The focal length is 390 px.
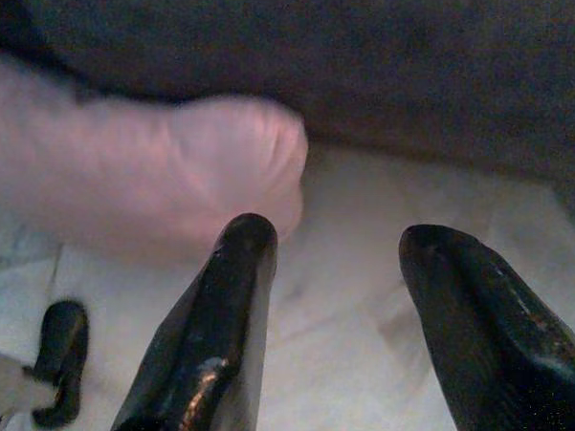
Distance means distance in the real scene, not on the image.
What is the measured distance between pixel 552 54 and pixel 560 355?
283mm

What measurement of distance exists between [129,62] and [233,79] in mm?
85

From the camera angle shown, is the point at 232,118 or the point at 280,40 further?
the point at 232,118

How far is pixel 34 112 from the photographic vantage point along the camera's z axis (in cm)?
35.3

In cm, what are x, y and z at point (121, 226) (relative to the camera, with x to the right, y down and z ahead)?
(-17.1, 1.2, 39.9)

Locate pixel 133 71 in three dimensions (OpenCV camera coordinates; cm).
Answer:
(-12.9, -12.1, 32.4)

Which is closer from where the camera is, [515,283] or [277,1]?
[515,283]

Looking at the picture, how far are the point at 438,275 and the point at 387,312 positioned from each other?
584mm

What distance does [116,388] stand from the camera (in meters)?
0.61

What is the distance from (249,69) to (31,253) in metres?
0.55

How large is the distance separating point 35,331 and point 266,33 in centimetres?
61.0

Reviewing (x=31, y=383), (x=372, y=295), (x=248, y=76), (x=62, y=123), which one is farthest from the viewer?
(x=372, y=295)

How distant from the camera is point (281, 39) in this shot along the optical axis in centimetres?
27.6

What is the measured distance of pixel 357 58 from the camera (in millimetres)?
282

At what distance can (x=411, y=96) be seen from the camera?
0.31 metres

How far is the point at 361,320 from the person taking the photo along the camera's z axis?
62.8 cm

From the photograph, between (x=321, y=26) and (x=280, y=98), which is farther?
(x=280, y=98)

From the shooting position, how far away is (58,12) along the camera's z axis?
0.922 feet

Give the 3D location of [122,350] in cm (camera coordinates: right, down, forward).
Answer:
(-26.1, 21.4, 61.8)

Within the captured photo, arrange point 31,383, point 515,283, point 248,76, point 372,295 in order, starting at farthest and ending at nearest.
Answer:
point 372,295 > point 31,383 > point 248,76 > point 515,283

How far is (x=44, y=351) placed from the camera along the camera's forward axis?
1.889 ft

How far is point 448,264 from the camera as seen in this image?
0.08 m

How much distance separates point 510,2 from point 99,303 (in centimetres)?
65.1
